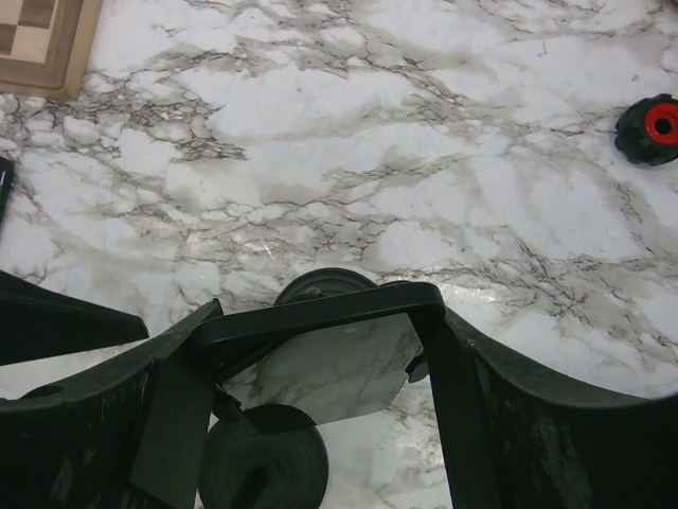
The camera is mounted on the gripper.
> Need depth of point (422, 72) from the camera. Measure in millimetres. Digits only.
389
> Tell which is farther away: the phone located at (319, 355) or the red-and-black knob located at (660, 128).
red-and-black knob
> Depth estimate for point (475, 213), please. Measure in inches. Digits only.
15
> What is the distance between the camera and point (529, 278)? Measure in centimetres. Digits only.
36
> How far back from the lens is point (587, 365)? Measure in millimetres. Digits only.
355
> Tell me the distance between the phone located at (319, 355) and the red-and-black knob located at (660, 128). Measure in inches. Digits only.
15
